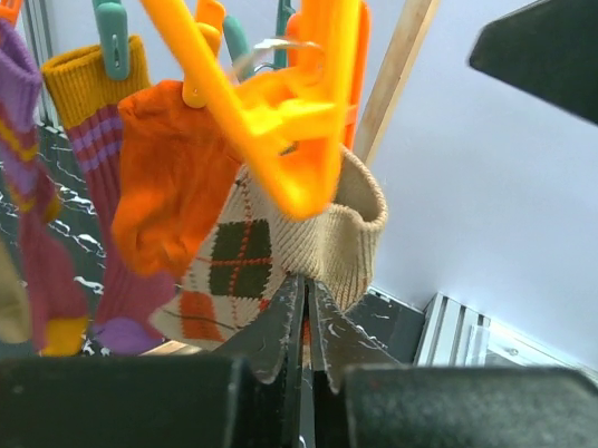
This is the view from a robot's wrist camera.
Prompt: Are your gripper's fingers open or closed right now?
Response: closed or nearly closed

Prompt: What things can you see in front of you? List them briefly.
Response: socks, clothes pegs, plastic hanger

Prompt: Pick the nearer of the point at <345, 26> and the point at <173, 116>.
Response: the point at <345, 26>

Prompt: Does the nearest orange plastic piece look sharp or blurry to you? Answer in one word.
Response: blurry

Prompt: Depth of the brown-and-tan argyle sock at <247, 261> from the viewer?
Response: 15.9 centimetres

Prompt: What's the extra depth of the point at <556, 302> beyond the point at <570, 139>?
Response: 11.7 centimetres

